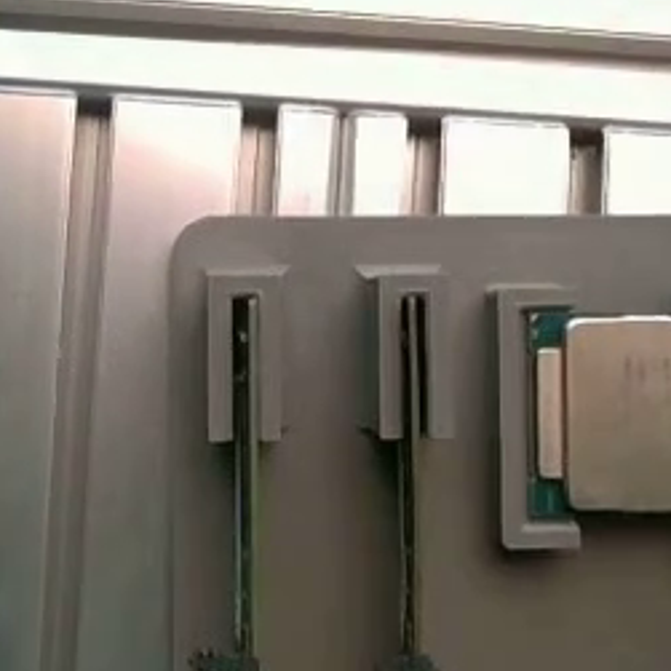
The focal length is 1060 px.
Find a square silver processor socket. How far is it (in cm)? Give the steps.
Pixel: (648, 380)
Endpoints: (649, 316), (649, 511)
Span in pixels = 511 - 316 = 195 px
Actual span: about 4.3 cm
Depth = focal length * actual span / span in pixels = 1060 * 4.3 / 195 = 23.4 cm
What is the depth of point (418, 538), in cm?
23.3
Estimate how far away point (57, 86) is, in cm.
25.5
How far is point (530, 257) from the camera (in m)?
0.248
